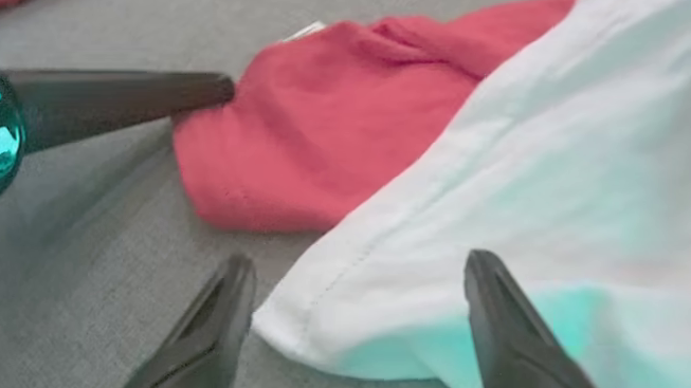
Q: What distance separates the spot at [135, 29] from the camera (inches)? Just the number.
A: 11.8
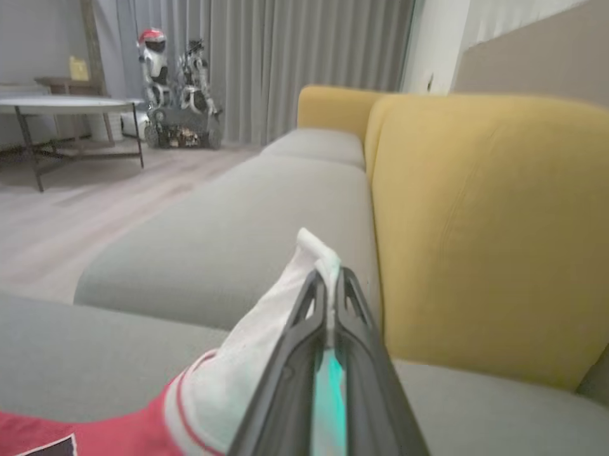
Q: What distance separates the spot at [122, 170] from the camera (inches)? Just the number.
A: 92.8
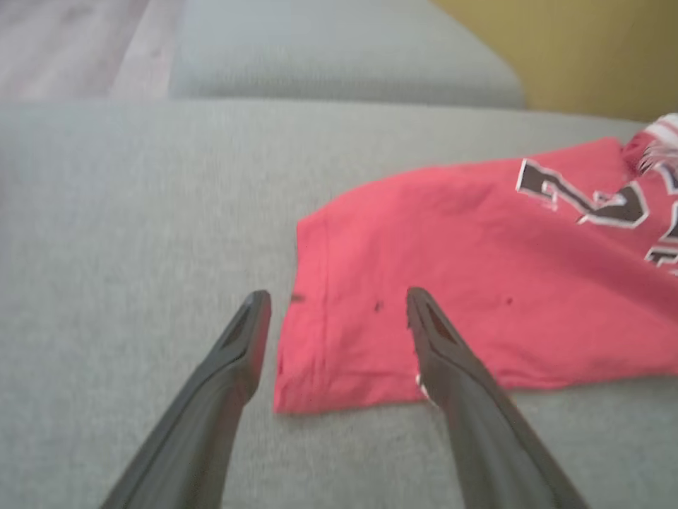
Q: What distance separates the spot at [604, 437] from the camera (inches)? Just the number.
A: 5.8
